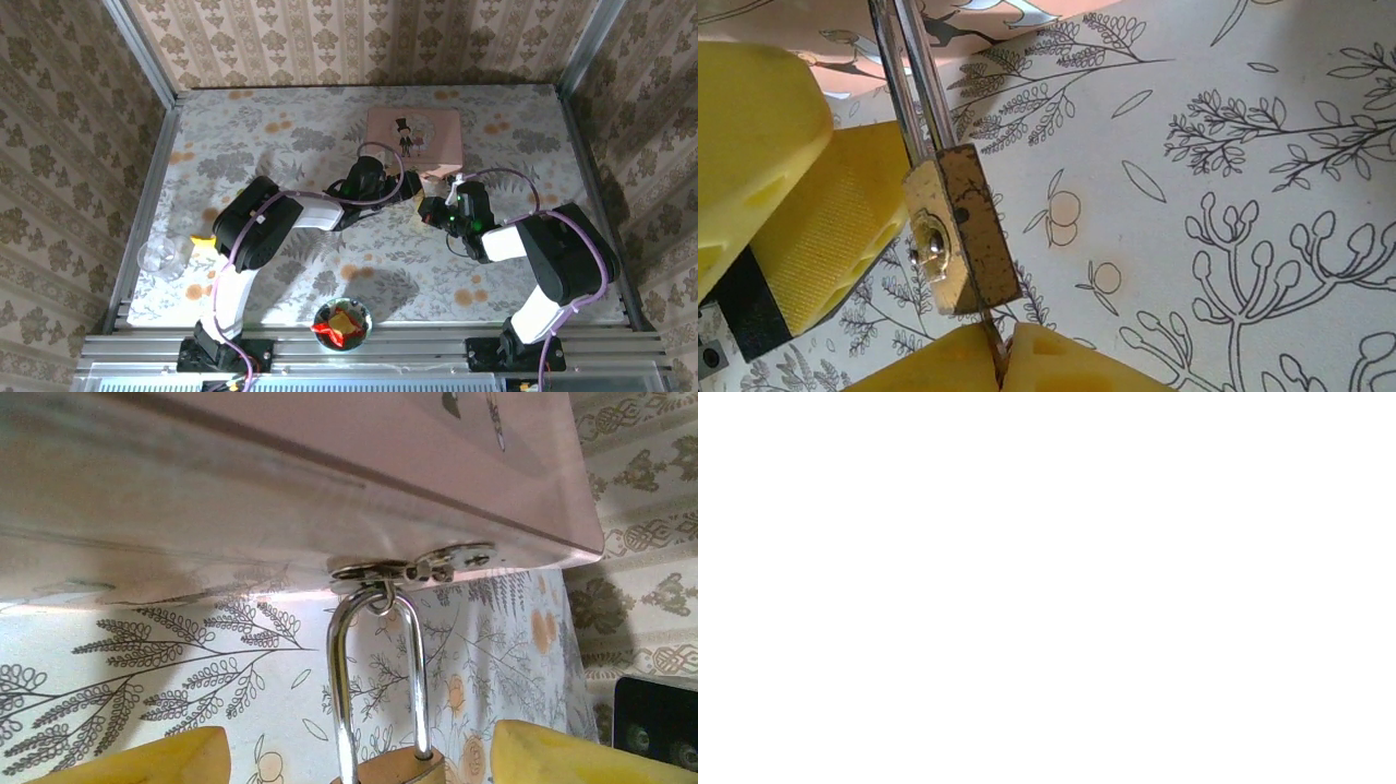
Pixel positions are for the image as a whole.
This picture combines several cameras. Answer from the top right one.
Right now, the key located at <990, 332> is 1.2 cm from the gripper tips.
